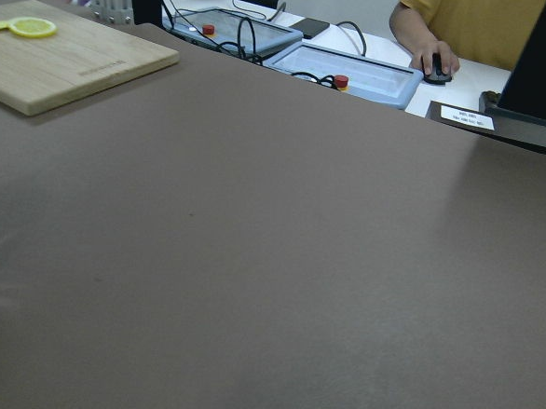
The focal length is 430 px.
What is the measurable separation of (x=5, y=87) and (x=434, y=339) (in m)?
0.497

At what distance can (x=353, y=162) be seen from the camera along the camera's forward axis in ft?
1.528

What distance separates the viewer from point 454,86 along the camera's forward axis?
958 millimetres

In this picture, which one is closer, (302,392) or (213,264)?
(302,392)

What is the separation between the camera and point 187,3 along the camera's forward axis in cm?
125.5

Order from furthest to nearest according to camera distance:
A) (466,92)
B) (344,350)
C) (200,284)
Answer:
(466,92)
(200,284)
(344,350)

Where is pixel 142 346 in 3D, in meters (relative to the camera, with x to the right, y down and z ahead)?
(-0.081, 0.088, 0.266)

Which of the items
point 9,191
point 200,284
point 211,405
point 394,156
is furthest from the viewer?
point 394,156

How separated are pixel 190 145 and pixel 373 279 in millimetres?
237

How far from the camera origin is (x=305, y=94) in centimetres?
59.3

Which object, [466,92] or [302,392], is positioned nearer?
[302,392]

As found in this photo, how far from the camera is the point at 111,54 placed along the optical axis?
0.583 meters

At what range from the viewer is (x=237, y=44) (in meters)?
0.779

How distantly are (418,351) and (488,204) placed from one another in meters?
0.213

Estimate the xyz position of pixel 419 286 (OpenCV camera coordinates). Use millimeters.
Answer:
(114, 64, 334)

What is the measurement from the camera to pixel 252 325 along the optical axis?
28.7 centimetres

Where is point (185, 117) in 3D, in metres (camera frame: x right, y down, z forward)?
(-0.101, -0.101, 0.501)

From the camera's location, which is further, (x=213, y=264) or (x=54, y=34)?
(x=54, y=34)

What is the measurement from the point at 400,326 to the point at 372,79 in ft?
2.188

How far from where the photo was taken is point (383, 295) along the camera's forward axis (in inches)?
12.66

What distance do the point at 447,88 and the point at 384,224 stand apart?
0.677m

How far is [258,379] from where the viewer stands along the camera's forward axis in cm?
25.8

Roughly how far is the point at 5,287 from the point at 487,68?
115.3 cm
